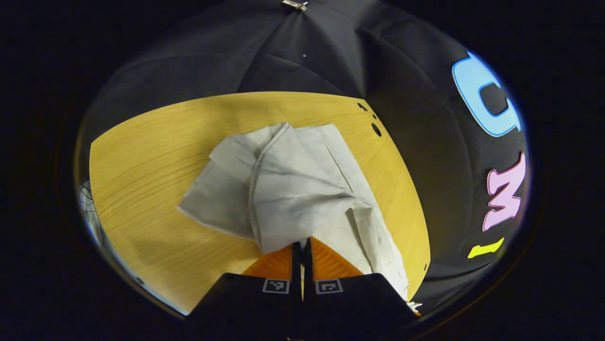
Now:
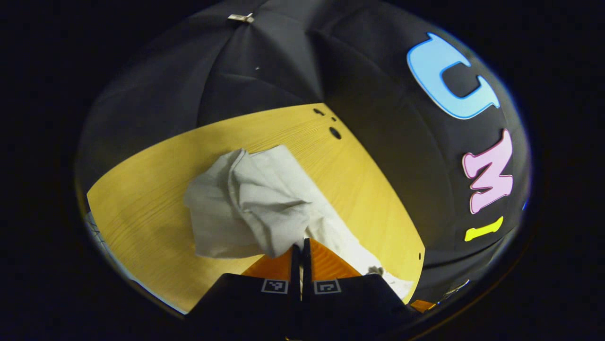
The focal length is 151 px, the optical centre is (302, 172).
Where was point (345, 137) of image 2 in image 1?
[384, 136]
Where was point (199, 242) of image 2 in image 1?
[240, 220]
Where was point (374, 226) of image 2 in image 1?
[402, 228]
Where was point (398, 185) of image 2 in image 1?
[423, 192]
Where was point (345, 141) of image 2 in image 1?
[384, 139]
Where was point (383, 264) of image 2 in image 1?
[403, 265]
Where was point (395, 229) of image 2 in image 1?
[415, 235]
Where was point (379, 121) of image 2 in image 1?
[417, 125]
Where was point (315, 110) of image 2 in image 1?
[358, 104]
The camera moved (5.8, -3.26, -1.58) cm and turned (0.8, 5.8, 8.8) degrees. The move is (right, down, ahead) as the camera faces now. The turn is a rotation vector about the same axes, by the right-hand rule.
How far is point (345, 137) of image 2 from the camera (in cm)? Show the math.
Match in image 1: (384, 136)
Lens distortion: too large to triangulate
Depth ~ 48.9 cm
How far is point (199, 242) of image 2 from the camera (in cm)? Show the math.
Match in image 1: (240, 220)
Lens distortion: too large to triangulate
Depth ~ 11.9 cm
